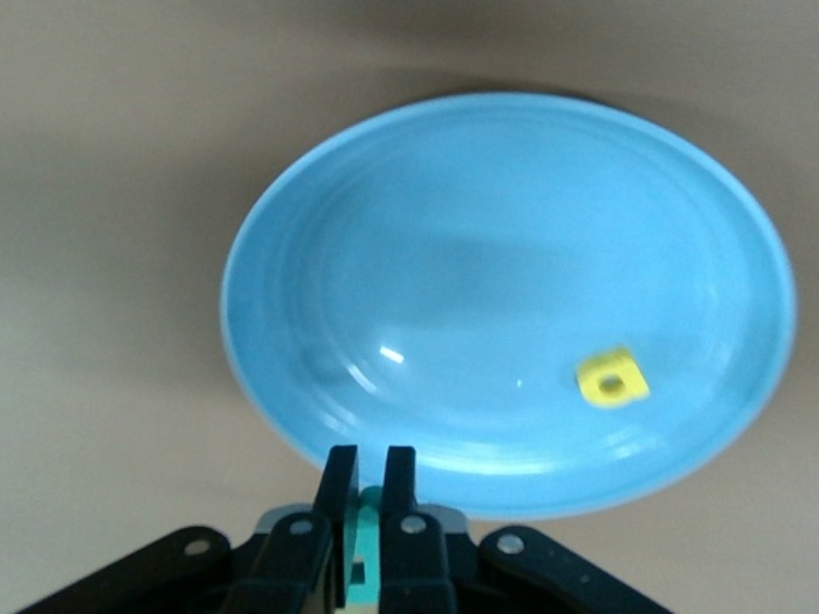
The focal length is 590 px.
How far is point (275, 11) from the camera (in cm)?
17.4
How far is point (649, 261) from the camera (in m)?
0.20
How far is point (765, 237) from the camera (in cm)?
17.2
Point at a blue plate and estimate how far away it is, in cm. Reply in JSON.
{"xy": [525, 288], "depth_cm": 21.7}
